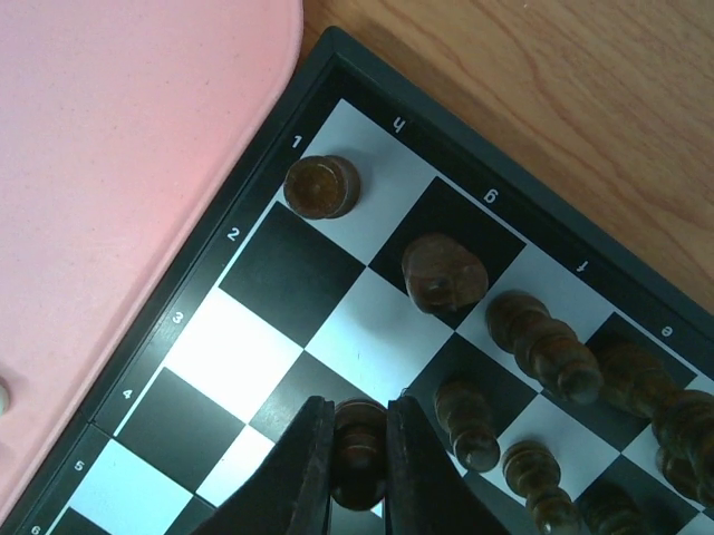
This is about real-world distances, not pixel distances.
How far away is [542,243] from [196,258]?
9.8 centimetres

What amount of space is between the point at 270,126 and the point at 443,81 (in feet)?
0.174

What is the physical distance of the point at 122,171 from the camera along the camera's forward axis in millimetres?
138

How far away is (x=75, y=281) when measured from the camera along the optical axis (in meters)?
0.145

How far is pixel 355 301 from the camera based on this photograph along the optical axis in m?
0.127

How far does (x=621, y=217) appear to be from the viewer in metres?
0.133

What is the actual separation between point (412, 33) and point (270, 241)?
2.90 inches

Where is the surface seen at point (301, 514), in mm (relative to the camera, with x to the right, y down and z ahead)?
(-7, 31, 54)

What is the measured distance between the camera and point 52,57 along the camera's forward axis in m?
0.133

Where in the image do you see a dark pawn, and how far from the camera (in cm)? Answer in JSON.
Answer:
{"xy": [359, 429], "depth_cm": 9.0}

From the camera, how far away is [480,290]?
0.088 meters

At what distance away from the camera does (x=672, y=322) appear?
0.121 metres

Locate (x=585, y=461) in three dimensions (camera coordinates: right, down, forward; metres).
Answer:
(0.069, 0.059, 0.131)

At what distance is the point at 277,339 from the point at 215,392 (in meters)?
0.027

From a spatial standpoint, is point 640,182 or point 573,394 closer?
point 573,394

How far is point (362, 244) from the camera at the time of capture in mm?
123

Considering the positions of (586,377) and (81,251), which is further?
(81,251)
